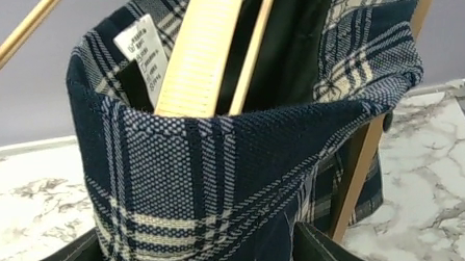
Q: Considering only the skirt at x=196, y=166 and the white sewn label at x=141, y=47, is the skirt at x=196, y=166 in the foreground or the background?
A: the foreground
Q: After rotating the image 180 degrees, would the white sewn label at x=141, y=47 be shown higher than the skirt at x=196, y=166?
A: no
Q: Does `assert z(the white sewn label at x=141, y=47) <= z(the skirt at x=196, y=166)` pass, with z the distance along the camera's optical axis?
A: no
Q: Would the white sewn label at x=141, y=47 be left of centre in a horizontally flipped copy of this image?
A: no
